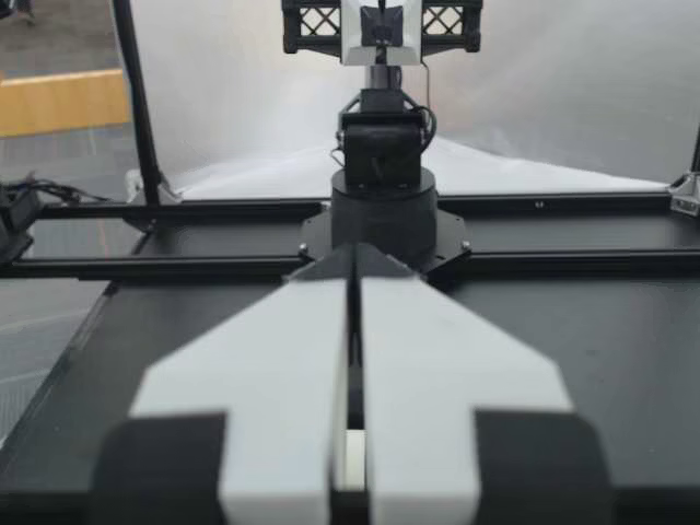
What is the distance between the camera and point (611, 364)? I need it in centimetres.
64.4
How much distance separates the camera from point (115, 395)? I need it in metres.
0.628
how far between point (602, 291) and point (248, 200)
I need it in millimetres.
494
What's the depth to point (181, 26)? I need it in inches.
41.4
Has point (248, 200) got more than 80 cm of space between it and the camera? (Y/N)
Y.
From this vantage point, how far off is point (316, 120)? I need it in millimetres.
1200
